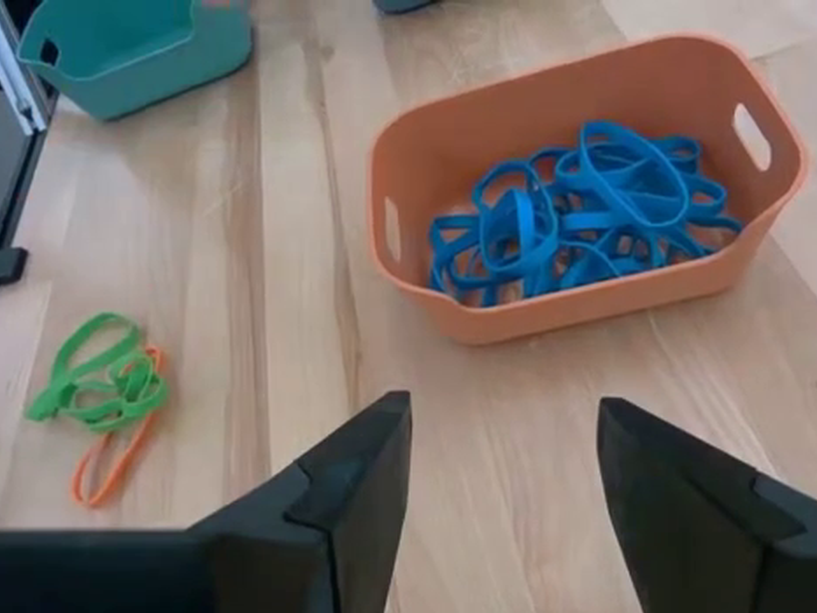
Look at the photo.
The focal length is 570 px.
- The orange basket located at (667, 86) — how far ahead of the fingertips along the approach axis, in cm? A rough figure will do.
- 17 cm
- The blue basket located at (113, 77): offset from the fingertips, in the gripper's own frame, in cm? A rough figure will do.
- 25 cm to the left, 8 cm up, 33 cm forward
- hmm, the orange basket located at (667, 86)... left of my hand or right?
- Right
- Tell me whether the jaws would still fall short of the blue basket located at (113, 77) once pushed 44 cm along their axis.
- Nope
